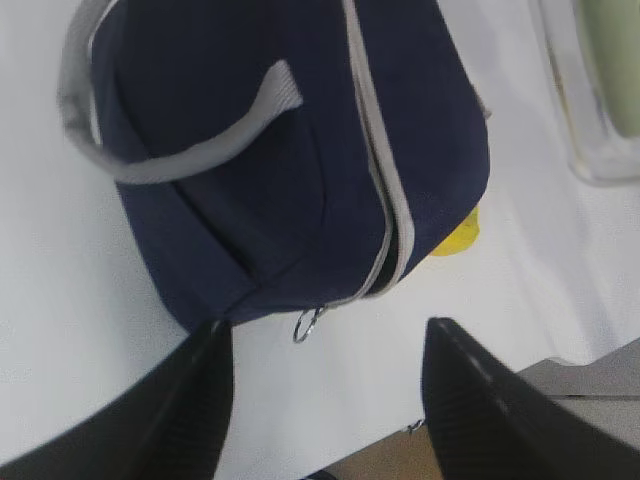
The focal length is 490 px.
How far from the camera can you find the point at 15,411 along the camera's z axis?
0.302 m

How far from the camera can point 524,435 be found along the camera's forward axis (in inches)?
2.80

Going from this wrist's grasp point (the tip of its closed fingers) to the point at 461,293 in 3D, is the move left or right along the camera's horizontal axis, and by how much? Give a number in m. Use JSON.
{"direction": "right", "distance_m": 0.140}

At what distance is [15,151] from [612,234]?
2.171 feet

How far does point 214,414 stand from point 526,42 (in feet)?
2.279

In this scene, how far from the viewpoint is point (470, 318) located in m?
0.492

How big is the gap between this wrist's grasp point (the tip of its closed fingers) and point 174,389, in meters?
0.046

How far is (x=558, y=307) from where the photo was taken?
0.555 meters

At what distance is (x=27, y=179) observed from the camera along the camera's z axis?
1.128 feet

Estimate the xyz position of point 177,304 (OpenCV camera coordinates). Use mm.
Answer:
(-92, 52, 318)

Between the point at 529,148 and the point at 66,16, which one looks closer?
the point at 66,16

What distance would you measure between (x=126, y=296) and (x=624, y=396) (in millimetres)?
1163

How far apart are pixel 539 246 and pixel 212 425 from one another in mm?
542

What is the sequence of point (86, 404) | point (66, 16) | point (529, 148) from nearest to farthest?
point (86, 404), point (66, 16), point (529, 148)

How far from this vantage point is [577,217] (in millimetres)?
616

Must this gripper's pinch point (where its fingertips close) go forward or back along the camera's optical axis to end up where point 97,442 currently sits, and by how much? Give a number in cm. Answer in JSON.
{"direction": "back", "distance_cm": 5.2}

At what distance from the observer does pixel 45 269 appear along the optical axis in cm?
33.2

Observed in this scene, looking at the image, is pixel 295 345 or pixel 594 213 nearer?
pixel 295 345

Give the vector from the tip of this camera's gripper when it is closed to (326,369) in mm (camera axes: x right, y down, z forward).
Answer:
(3, 88, 284)

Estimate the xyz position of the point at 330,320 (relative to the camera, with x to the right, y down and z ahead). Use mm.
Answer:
(9, 83, 418)

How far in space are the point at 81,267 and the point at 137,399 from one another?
294mm

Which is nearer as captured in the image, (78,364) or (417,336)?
(78,364)

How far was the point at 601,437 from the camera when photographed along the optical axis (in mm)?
71

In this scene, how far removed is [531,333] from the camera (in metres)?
0.524

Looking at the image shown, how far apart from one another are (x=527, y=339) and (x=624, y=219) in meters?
0.267

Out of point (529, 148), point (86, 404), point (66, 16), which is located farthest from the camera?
point (529, 148)

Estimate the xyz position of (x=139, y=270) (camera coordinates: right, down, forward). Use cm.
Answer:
(-13.1, 3.4, 35.8)
